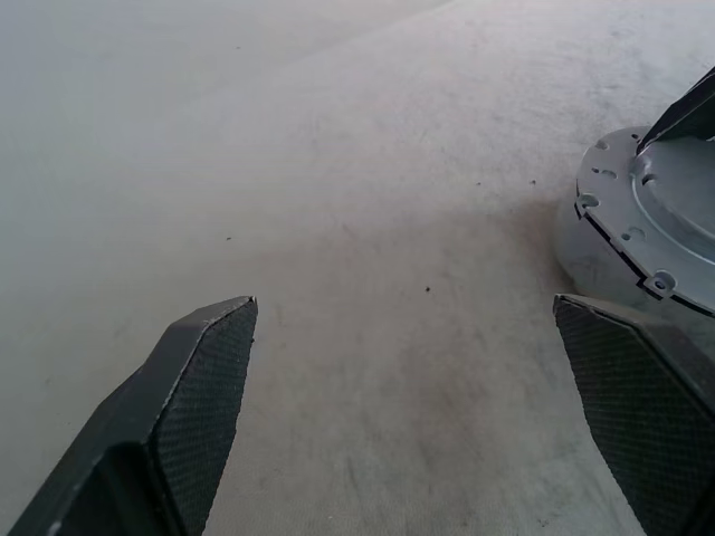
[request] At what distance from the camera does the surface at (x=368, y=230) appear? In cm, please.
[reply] 15.0 centimeters.
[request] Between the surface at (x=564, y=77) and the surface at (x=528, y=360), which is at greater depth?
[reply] The surface at (x=564, y=77).
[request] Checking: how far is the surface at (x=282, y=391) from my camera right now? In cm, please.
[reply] 11.2 centimeters.
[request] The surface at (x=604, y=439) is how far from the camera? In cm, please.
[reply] 8.1 centimeters.
